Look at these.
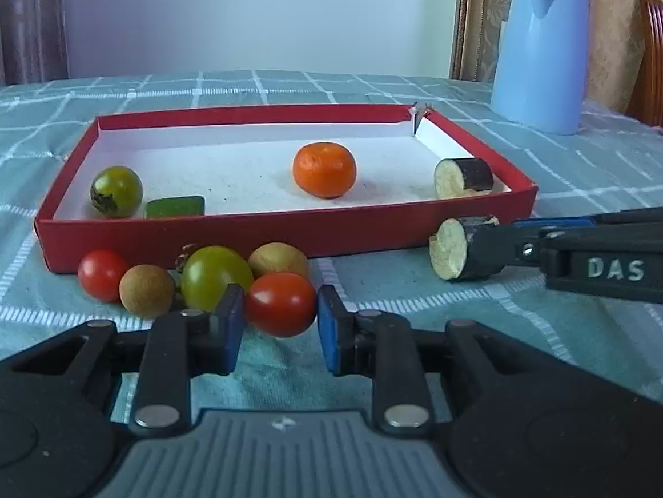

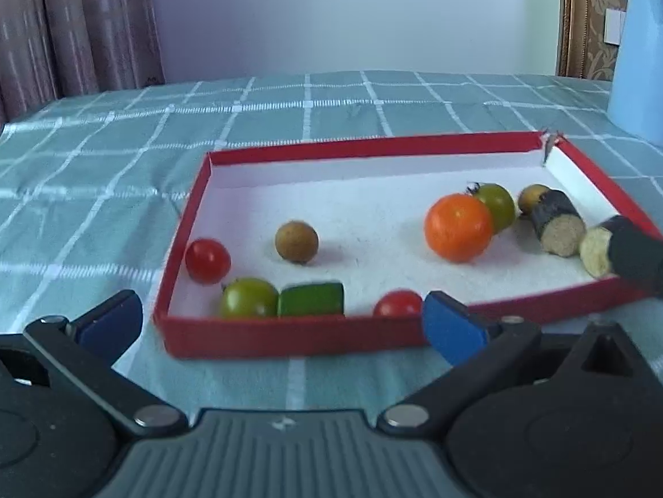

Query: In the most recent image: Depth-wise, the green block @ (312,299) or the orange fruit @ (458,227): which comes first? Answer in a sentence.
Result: The nearer to the camera, of the green block @ (312,299) and the orange fruit @ (458,227), is the green block.
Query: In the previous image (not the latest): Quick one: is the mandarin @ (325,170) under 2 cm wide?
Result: nope
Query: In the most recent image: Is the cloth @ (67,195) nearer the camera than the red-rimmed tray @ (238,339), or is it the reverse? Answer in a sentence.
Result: Depth-wise, of the cloth @ (67,195) and the red-rimmed tray @ (238,339), the nearer is the red-rimmed tray.
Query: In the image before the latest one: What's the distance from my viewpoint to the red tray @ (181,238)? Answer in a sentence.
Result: Along the camera's viewing axis, the red tray @ (181,238) is 21.0 cm out.
